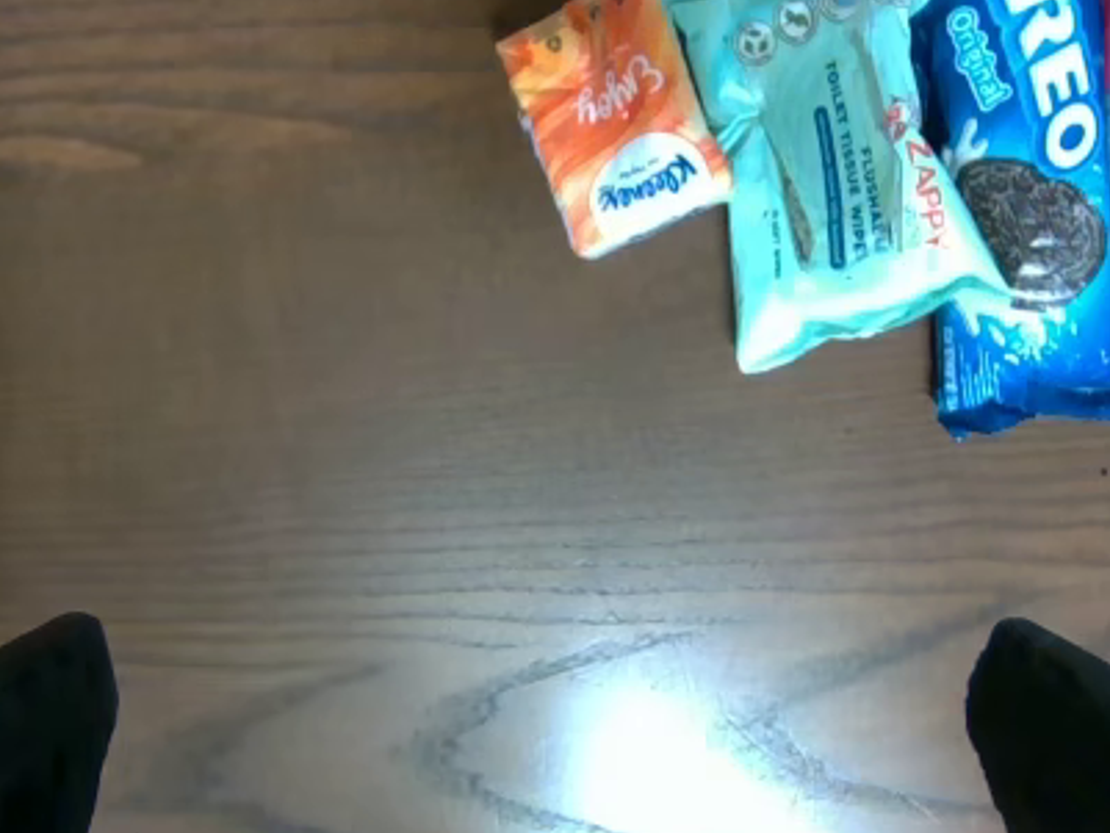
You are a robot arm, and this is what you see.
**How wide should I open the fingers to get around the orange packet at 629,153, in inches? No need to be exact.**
2 inches.

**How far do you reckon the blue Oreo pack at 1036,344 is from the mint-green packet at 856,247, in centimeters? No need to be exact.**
6 centimeters.

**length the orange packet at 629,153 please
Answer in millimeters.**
74 millimeters.

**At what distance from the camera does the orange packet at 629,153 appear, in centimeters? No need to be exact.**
27 centimeters.

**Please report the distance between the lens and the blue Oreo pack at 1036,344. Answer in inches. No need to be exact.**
10 inches.

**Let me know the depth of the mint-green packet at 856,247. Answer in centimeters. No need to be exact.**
26 centimeters.

